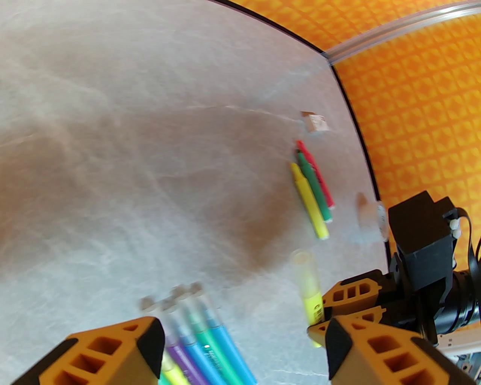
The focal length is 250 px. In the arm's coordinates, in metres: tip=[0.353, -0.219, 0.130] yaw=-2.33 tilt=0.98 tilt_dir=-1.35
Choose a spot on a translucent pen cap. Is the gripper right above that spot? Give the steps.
Translucent pen cap: pixel (201, 297)
Going straight down, the gripper lands at: (130, 293)
Offset right in the image ≈ 0.061 m
Offset up in the image ≈ -0.002 m
Image right, in the arm's axes = (cos(yaw), sin(yaw)) = (cos(-2.33), sin(-2.33)) = (-0.688, -0.725)
Image up, in the arm's axes = (-sin(yaw), cos(yaw)) = (0.725, -0.688)
Move = offset right × image right + offset up × image up = 0.061 × (-0.688, -0.725) + (-0.002) × (0.725, -0.688) = (-0.043, -0.043) m
Target = tip + move = (0.353, -0.219) + (-0.043, -0.043) = (0.310, -0.262) m
Distance to move = √((-0.043)² + (-0.043)²) = 0.061 m
Lined up (within 0.02 m)? 0.061 ≥ 0.02, so no
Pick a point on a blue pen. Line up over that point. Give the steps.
Blue pen: pixel (219, 332)
Going straight down, the gripper lands at: (130, 293)
Offset right in the image ≈ 0.079 m
Offset up in the image ≈ -0.037 m
Image right, in the arm's axes = (cos(yaw), sin(yaw)) = (cos(-2.33), sin(-2.33)) = (-0.688, -0.725)
Image up, in the arm's axes = (-sin(yaw), cos(yaw)) = (0.725, -0.688)
Move = offset right × image right + offset up × image up = 0.079 × (-0.688, -0.725) + (-0.037) × (0.725, -0.688) = (-0.081, -0.032) m
Target = tip + move = (0.353, -0.219) + (-0.081, -0.032) = (0.272, -0.251) m
Distance to move = √((-0.081)² + (-0.032)²) = 0.087 m
Already lined up (within 0.02 m)? 0.087 ≥ 0.02, so no
